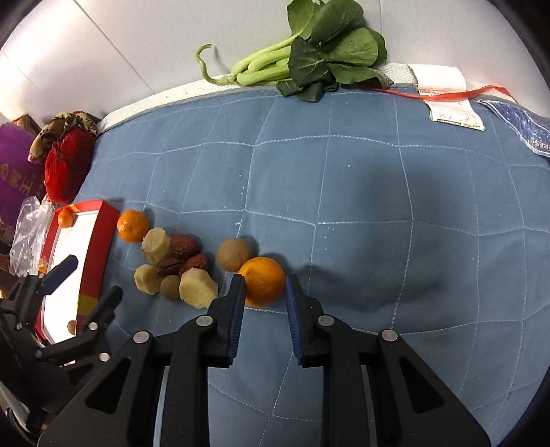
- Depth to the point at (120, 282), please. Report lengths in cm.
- Roughly 18.9 cm from the viewpoint.
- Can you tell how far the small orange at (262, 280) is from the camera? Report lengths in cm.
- 12.6 cm.
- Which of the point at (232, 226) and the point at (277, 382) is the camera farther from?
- The point at (232, 226).
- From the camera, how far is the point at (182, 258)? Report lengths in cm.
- About 16.7 cm from the camera.
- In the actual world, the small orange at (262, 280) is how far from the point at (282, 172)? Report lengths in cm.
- 8.8 cm
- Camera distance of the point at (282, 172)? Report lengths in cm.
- Depth: 16.7 cm.
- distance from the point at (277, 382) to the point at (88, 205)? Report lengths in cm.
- Looks like 31.4 cm.
